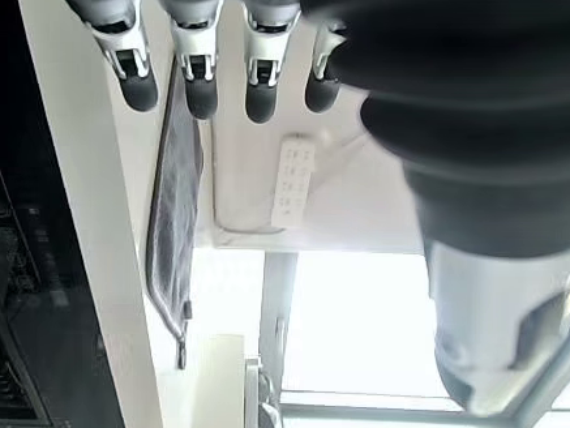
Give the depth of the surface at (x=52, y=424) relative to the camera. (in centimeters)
Roughly 50.1 cm from the viewpoint.

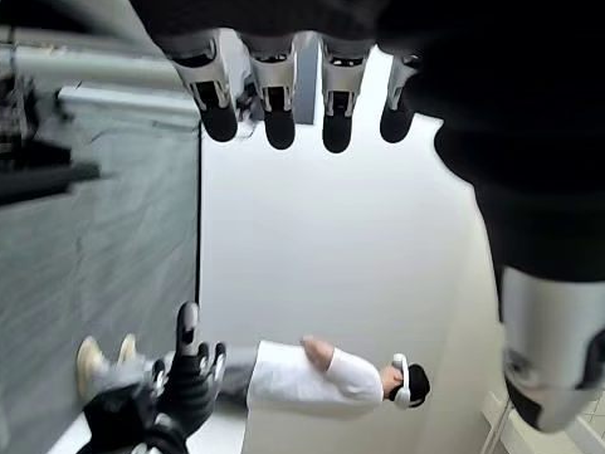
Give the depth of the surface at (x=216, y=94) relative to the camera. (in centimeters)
Roughly 16.1 cm from the viewpoint.

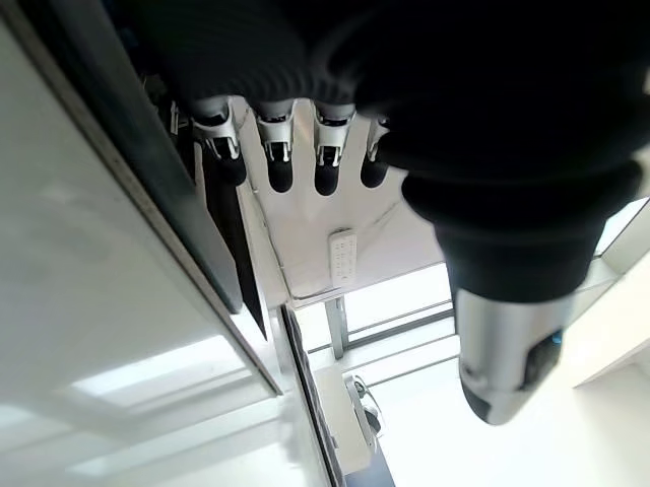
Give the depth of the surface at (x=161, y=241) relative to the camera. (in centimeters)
Roughly 8.0 cm from the viewpoint.

